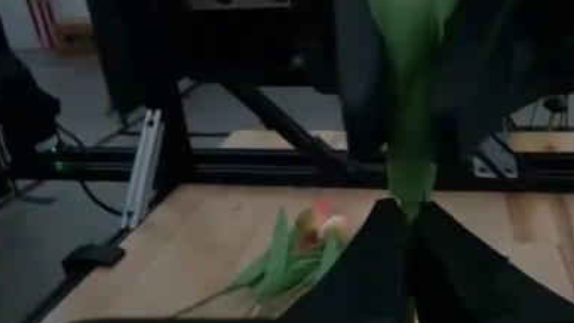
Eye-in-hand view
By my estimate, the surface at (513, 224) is 487 mm from the camera.
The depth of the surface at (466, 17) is 91 mm.
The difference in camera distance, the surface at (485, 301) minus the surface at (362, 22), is -33 mm.
